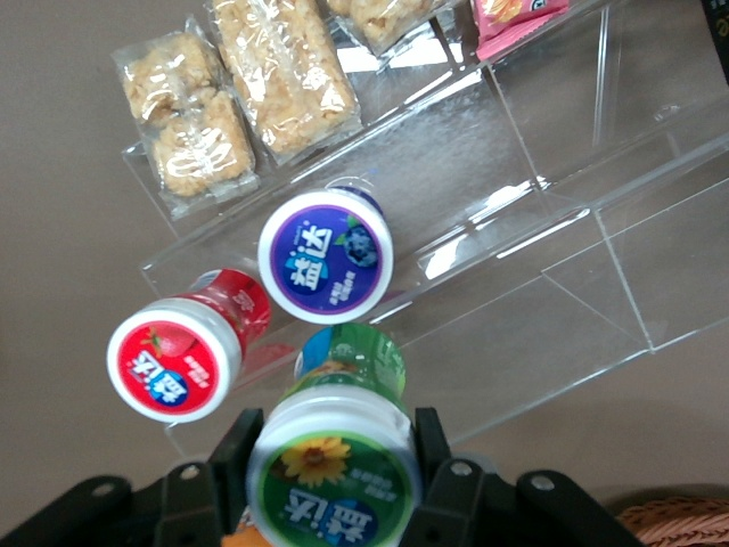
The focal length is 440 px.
### So how far away from us is the green gum at (333, 470) in this picture?
[1] 7 centimetres
[2] 12 centimetres
2

### So how far away from us is point (320, 113) in this picture?
[1] 14 centimetres
[2] 7 centimetres
[3] 28 centimetres
3

### So how far away from us is point (100, 139) in this picture?
[1] 34 centimetres
[2] 58 centimetres
[3] 20 centimetres
[4] 11 centimetres
1

### So how far away from us is point (381, 264) in this picture?
[1] 18 centimetres
[2] 27 centimetres
[3] 12 centimetres
1

### So how far away from us is point (195, 152) in this picture?
[1] 18 centimetres
[2] 28 centimetres
2

### So how far away from us is point (319, 433) in this picture?
[1] 12 centimetres
[2] 2 centimetres
[3] 6 centimetres
[4] 3 centimetres
1

### Which is the more distant of point (136, 248) and point (244, 505)?
[1] point (244, 505)
[2] point (136, 248)
2

